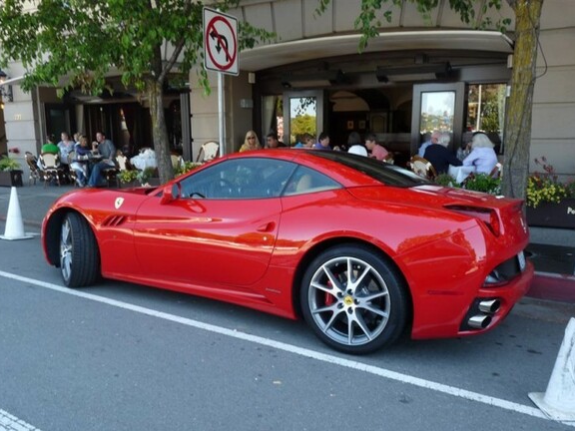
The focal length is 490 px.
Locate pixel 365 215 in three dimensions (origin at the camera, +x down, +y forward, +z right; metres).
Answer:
(0.00, 3.42, 0.55)

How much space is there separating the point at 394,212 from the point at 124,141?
669 inches

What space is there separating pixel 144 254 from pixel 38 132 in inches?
533

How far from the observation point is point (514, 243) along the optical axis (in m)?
3.37

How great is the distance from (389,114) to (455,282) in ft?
37.1

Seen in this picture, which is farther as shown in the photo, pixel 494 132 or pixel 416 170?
pixel 494 132

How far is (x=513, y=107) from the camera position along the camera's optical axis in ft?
17.9

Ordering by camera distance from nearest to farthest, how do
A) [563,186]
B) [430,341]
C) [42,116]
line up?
[430,341] < [563,186] < [42,116]

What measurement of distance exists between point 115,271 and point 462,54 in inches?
335

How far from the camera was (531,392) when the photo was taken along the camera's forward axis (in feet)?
9.95

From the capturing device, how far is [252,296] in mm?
3926

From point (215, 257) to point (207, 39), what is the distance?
2.96 metres

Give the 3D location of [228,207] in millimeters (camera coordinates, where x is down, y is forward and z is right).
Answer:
(-70, 4073, -494)

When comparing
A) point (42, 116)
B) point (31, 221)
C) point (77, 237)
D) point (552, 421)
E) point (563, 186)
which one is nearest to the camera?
point (552, 421)

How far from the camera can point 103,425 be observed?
2.70 metres

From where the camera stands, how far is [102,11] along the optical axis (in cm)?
838

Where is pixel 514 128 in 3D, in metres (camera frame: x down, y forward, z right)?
(-0.99, 5.50, 2.56)

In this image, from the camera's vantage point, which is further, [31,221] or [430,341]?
[31,221]

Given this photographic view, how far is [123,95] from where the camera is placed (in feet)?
54.2

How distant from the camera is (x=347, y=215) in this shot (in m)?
3.48

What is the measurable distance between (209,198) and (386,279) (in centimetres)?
179

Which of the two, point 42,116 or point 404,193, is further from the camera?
point 42,116

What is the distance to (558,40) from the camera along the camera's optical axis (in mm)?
8206
